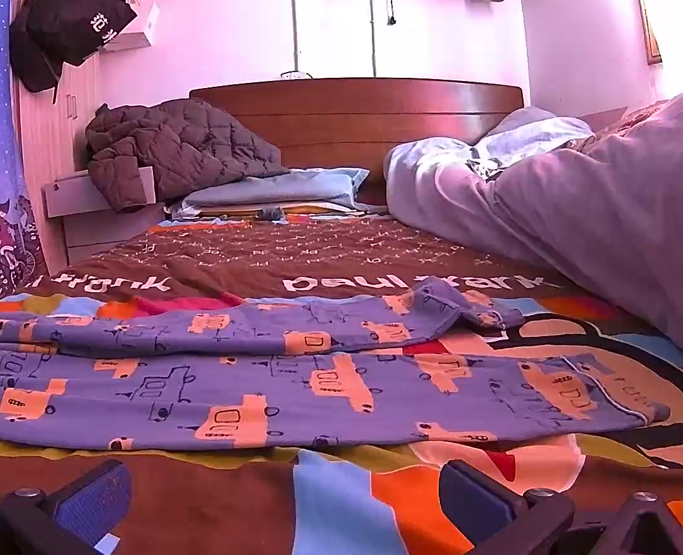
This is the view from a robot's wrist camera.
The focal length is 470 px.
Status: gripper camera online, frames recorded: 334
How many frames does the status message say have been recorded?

334 frames

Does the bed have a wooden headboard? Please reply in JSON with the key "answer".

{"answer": "yes"}

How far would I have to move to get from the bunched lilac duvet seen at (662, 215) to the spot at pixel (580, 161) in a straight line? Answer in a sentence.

A straight line from the bunched lilac duvet seen at (662, 215) to the spot at pixel (580, 161) would be 23.5 cm long.

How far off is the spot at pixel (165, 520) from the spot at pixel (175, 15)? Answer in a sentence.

distance from the spot at pixel (175, 15) to the spot at pixel (165, 520) is roughly 234.5 cm

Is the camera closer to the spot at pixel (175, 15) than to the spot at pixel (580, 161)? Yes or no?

no

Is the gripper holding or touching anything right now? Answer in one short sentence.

The gripper jaws are open and not holding anything.

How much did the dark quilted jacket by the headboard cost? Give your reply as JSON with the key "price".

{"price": "can't tell from the photo"}

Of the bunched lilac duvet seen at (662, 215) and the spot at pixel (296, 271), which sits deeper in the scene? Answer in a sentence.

In terms of distance to the camera, between the bunched lilac duvet seen at (662, 215) and the spot at pixel (296, 271) the larger belongs to the spot at pixel (296, 271).

